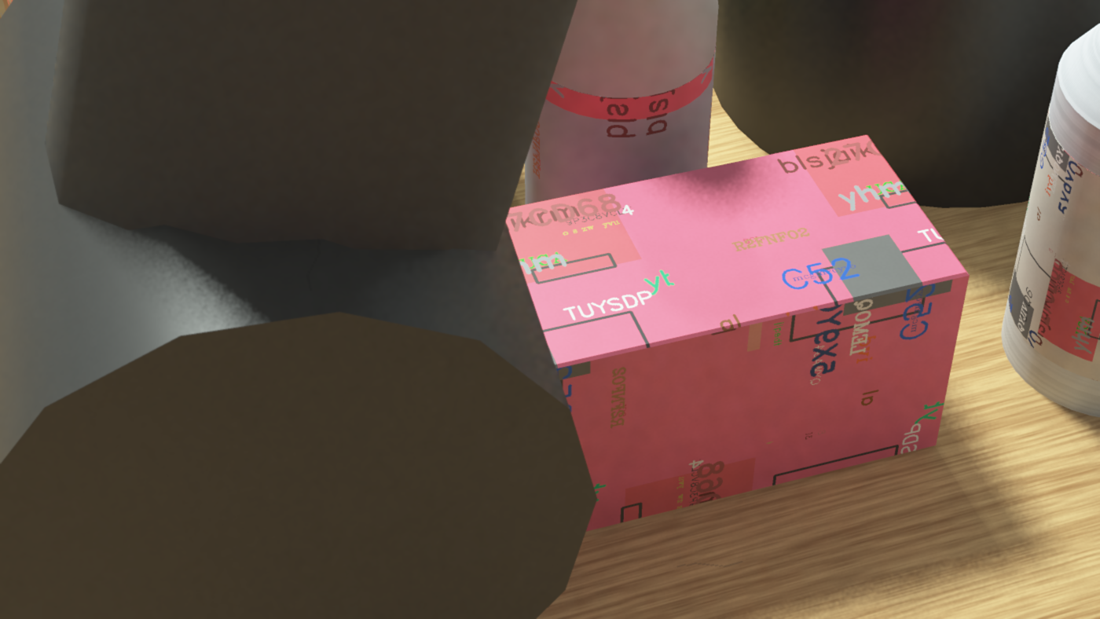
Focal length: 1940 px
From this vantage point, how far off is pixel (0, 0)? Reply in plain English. Estimated at 21.0 inches.
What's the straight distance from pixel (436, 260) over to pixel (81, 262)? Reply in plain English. Roughly 2.2 inches.
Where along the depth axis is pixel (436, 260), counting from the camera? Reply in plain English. Maybe 12.4 inches.
